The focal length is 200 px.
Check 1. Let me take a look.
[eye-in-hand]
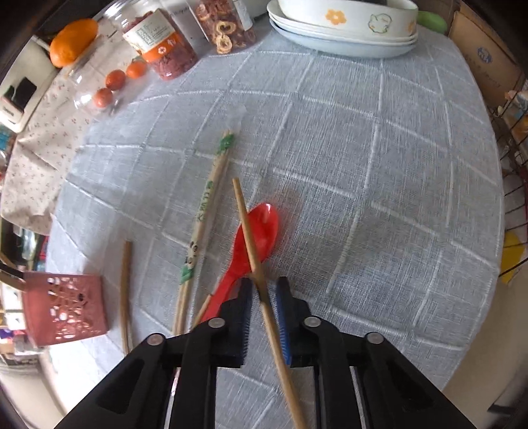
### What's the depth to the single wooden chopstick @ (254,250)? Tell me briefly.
Looks like 12.2 cm.

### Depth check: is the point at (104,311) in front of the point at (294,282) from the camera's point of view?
No.

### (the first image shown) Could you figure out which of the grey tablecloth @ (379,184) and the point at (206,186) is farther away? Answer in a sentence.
My answer is the point at (206,186).

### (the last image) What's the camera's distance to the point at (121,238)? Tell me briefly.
16.4 cm or so.

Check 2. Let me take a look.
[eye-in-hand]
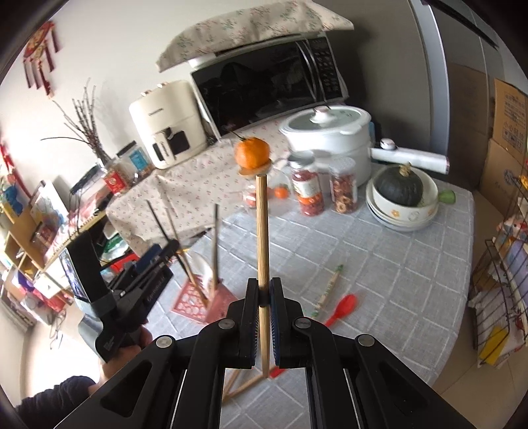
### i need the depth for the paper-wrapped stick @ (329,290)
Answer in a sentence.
I'd estimate 33.5 cm.

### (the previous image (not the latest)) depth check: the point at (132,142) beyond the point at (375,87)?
Yes.

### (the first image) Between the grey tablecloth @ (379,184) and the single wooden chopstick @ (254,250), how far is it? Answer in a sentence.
It's about 9.4 cm.

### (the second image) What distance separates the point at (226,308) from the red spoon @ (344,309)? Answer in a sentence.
The distance is about 19.3 cm.

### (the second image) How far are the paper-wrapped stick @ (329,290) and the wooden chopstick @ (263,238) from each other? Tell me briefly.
26.0 cm

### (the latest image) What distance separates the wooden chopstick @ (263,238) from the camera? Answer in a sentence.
That's 12.3 cm.

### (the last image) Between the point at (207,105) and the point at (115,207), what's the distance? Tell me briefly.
approx 53.7 cm

